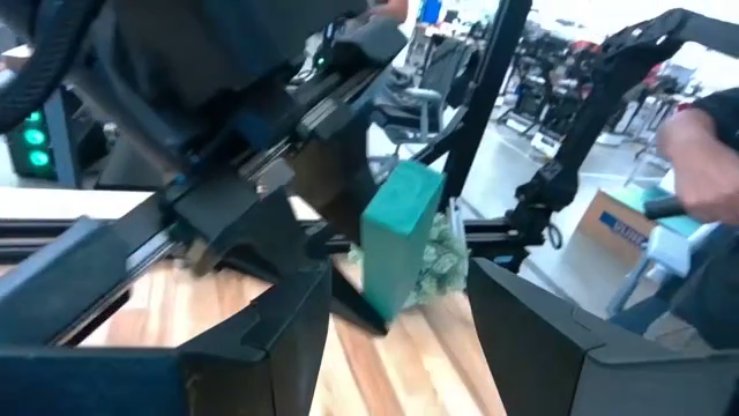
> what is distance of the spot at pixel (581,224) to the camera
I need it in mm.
2807
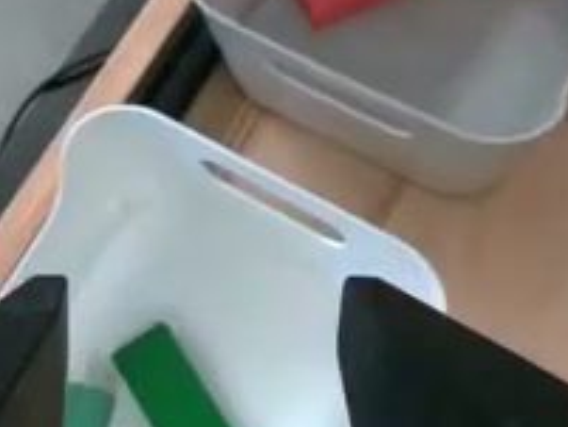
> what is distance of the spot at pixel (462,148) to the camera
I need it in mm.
310
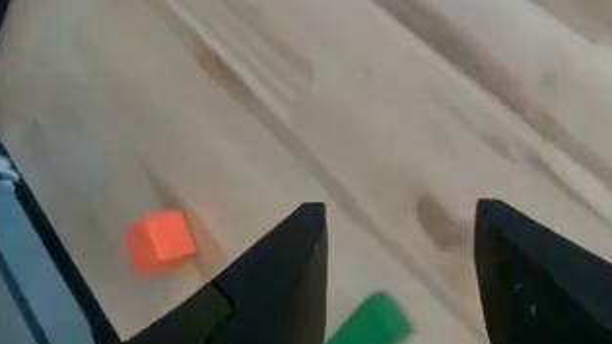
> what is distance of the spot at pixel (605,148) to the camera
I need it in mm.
252
